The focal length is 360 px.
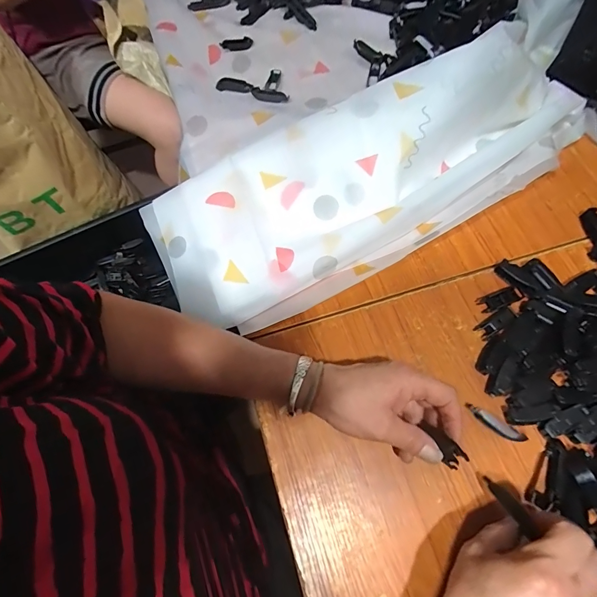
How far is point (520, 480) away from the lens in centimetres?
34.5

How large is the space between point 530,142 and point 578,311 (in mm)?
227

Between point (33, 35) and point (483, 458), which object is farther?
point (33, 35)

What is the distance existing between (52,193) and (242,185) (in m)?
0.492

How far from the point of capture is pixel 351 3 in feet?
2.020

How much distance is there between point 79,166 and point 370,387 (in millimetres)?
752

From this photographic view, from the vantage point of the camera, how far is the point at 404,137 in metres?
0.421

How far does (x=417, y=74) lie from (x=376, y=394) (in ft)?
1.201

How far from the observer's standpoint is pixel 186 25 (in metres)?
0.625

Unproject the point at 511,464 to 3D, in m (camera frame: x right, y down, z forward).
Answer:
(0.209, 0.163, 0.352)

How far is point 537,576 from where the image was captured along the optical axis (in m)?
0.236

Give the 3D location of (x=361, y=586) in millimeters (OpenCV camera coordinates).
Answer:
(56, 255, 317)

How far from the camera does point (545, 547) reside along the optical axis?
25.0 cm

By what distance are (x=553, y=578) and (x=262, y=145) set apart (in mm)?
479

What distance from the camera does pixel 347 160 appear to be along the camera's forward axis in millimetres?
431

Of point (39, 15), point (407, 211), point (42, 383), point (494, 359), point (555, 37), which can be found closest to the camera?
point (42, 383)

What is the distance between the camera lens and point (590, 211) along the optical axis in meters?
0.442

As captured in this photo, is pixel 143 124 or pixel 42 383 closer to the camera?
pixel 42 383

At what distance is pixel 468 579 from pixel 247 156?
1.520 ft

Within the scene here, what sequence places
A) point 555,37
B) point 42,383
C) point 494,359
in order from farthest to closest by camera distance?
1. point 555,37
2. point 494,359
3. point 42,383

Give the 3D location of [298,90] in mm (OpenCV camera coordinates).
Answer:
(0, -311, 538)

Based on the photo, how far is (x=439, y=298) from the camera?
417 mm
